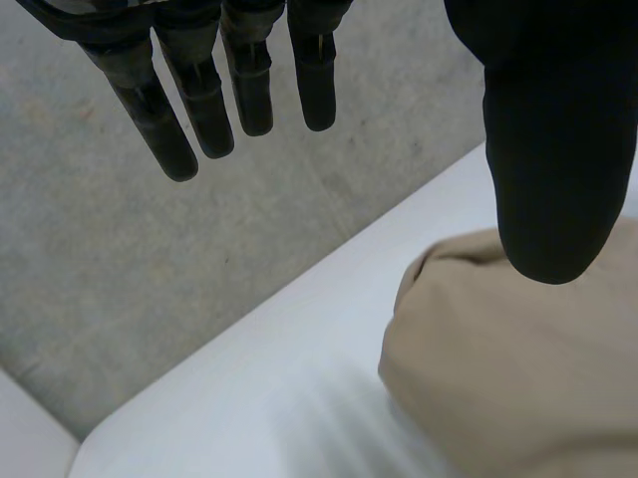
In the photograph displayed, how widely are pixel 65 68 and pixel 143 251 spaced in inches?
11.36

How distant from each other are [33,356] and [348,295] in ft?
1.620

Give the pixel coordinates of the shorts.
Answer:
(517, 378)

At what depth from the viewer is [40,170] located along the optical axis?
0.569 meters

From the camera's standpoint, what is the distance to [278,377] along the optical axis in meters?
0.499

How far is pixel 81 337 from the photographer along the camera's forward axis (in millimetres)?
616

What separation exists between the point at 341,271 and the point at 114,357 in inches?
15.72

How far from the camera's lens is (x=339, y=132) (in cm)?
71.2

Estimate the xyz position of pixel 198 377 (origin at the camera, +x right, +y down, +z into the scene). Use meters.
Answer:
(-0.184, 0.206, 0.592)

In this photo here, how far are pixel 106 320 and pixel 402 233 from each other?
1.652 ft

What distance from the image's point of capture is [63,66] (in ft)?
1.839

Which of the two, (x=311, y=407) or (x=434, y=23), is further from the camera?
(x=434, y=23)

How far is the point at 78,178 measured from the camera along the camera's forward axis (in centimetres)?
58.6

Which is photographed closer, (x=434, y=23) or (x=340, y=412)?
(x=340, y=412)

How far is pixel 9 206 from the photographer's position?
562 mm

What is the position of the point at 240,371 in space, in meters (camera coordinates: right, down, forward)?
(-0.111, 0.183, 0.549)

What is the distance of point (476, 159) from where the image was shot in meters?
0.757
